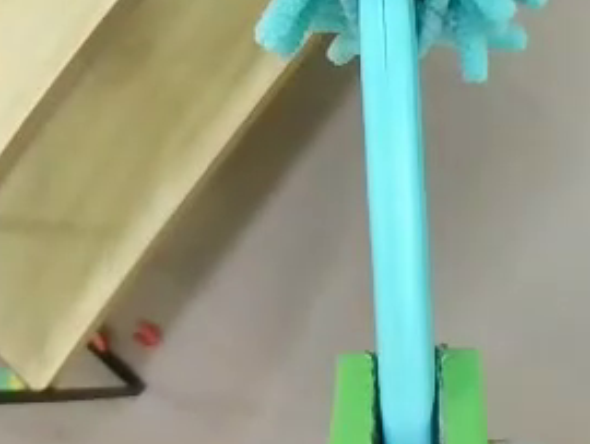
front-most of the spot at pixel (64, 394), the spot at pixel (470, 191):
the spot at pixel (64, 394)
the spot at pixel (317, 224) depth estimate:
633mm
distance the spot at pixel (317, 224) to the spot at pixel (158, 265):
140mm
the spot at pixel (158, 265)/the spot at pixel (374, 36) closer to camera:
the spot at pixel (374, 36)
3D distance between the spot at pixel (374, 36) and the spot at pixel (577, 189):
505mm
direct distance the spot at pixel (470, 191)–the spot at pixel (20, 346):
353mm
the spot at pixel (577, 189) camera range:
589mm
